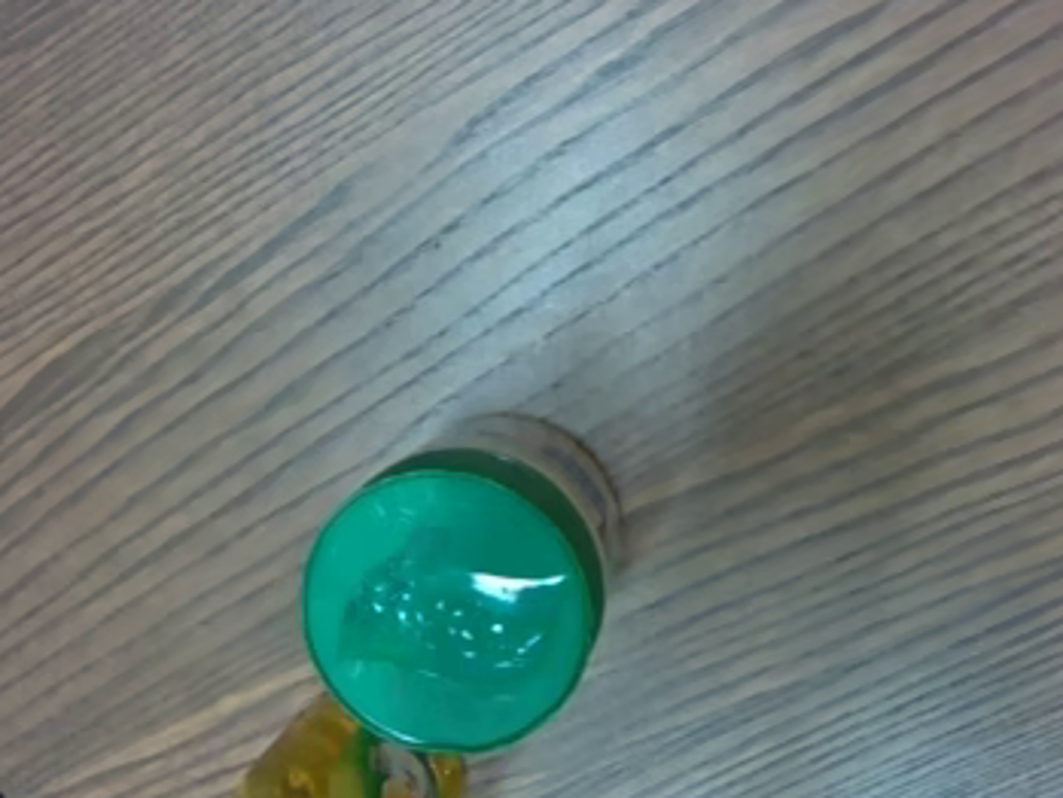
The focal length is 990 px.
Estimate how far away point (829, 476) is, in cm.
27.9
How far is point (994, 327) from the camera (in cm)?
26.5
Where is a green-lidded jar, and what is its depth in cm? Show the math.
Position in the image: (467, 552)
Opposite edges: (321, 533), (599, 625)
Apparent size = √((599 - 321)² + (625 - 533)²) = 293 px
Physical size ≈ 6.3 cm
Distance = focal length × physical size / apparent size = 990 × 6.3 / 293 = 21.3 cm
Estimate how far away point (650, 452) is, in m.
0.28
